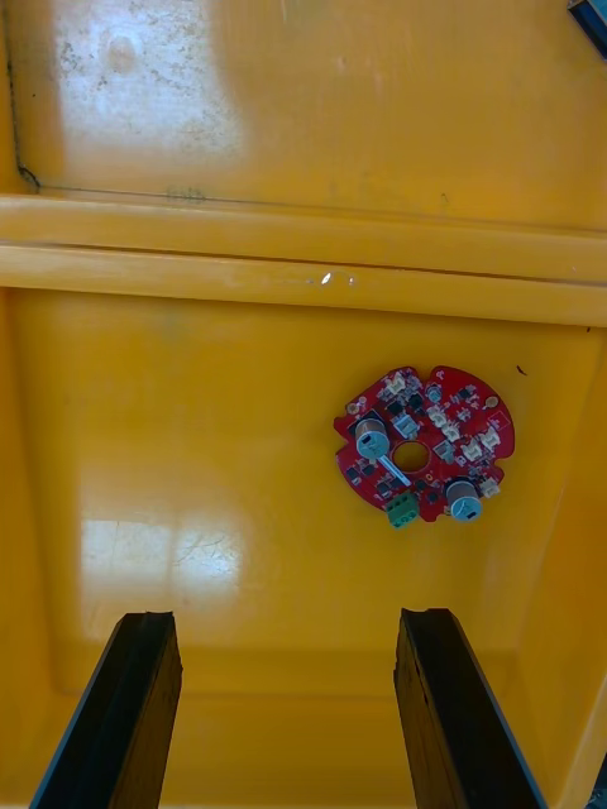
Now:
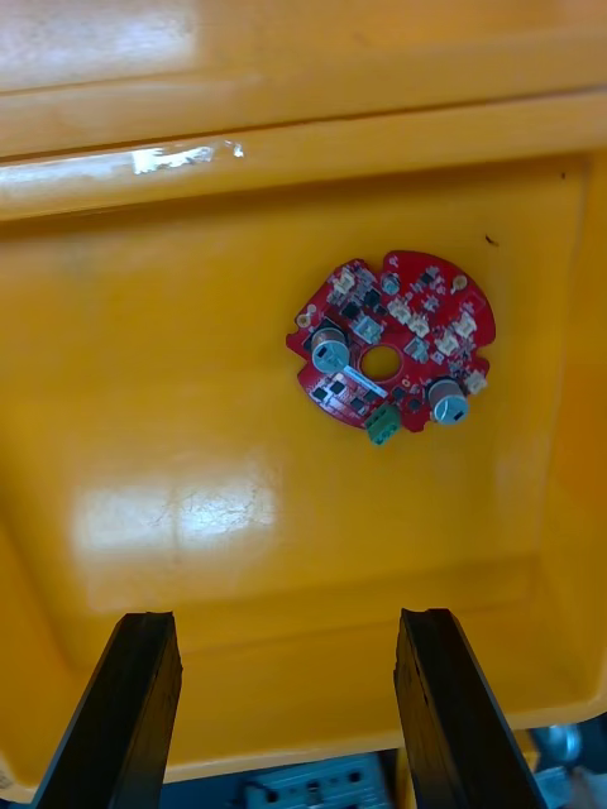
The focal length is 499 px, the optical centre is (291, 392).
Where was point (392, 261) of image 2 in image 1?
[439, 374]
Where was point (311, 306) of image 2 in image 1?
[362, 398]
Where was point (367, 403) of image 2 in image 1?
[391, 489]
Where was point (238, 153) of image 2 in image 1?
[350, 282]
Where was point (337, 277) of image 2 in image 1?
[390, 378]
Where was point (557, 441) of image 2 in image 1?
[549, 552]
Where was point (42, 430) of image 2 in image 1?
[97, 459]
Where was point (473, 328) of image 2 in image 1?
[497, 441]
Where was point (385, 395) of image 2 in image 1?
[408, 484]
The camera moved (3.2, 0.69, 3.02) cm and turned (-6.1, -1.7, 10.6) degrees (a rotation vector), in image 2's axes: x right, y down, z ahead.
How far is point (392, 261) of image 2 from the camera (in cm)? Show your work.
Match in image 1: (439, 374)
Lens distortion: small
Without the rotation = (439, 374) rotated by (6.1, 1.7, -10.6) degrees = (446, 291)
Disparity in x = 446 - 392 = 54 px
Pixels from centre = 446 - 291 = 155 px
Depth = (focal length × move right - pixels from centre × move ahead) / disparity = (499 × 3.2 - 155 × 3.02) / 54 = (1596.8 - 468.1) / 54 = 1128.7 / 54 = 20.9 cm
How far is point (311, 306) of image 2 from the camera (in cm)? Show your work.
Match in image 1: (362, 398)
Lens distortion: small
Without the rotation = (362, 398) rotated by (6.1, 1.7, -10.6) degrees = (373, 330)
Disparity in x = 373 - 311 = 62 px
Pixels from centre = 373 - 291 = 82 px
Depth = (focal length × move right - pixels from centre × move ahead) / disparity = (499 × 3.2 - 82 × 3.02) / 62 = (1596.8 - 247.64) / 62 = 1349.16 / 62 = 21.8 cm
